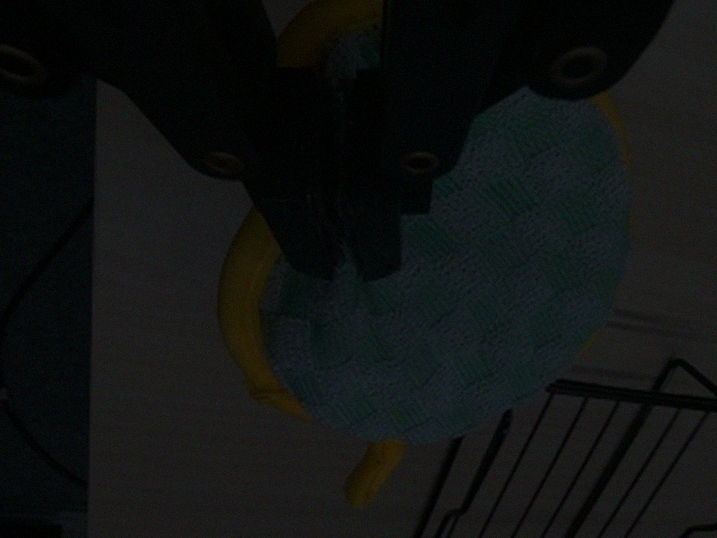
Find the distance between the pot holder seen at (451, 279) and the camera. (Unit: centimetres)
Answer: Looks like 11.3 cm.
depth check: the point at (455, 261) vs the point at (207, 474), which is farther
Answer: The point at (207, 474) is the farther one.
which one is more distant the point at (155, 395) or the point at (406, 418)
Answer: The point at (155, 395) is deeper.
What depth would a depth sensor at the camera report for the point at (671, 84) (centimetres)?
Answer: Somewhere near 19.2 cm.
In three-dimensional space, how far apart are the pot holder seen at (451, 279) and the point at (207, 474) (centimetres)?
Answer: Around 20.5 cm, point to point.
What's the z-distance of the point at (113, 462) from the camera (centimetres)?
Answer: Around 24.9 cm.
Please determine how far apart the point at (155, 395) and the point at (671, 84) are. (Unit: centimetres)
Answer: About 26.5 cm, straight-line.
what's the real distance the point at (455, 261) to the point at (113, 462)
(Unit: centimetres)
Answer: Estimated: 22.2 cm.
